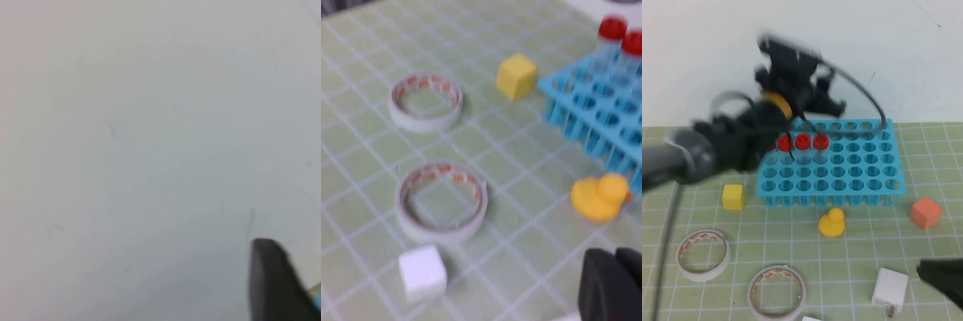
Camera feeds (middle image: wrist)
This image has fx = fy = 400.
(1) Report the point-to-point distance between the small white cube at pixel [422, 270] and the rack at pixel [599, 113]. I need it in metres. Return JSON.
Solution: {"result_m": 0.287}
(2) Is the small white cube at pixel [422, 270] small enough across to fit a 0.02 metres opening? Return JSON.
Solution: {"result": false}
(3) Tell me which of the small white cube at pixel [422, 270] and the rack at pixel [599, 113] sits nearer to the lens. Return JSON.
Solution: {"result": "small white cube"}
